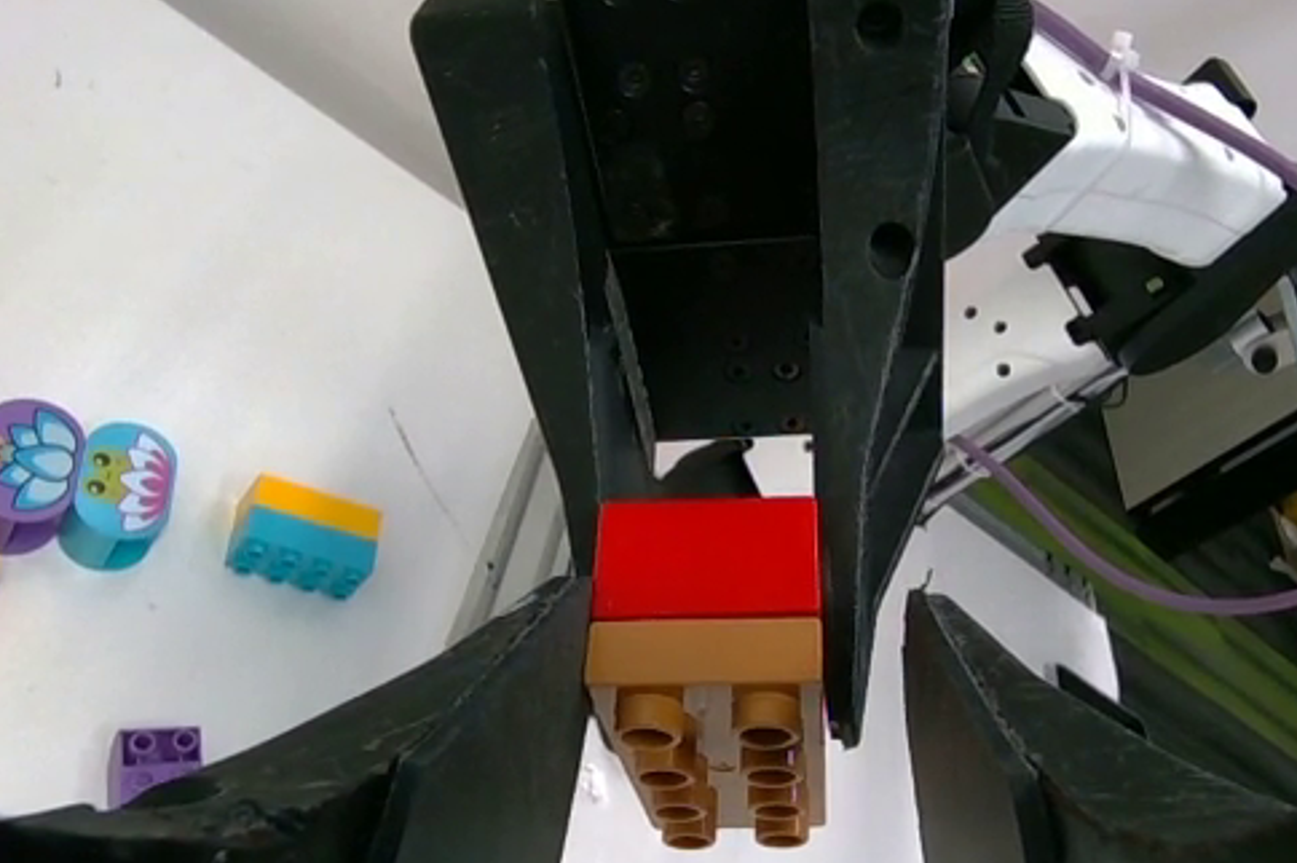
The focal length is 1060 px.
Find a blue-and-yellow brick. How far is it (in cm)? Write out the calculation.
Location: (306, 537)
Opposite edges: (237, 519), (377, 556)
Apparent size = √((377 − 237)² + (556 − 519)²) = 145 px
Real size ≈ 6.7 cm
Depth = focal length × real size ÷ apparent size = 1060 × 6.7 ÷ 145 = 49.0 cm
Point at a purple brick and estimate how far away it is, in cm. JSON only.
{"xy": [151, 757], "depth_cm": 43.5}
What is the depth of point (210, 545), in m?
0.52
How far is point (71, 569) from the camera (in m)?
0.47
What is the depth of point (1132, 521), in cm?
375.5
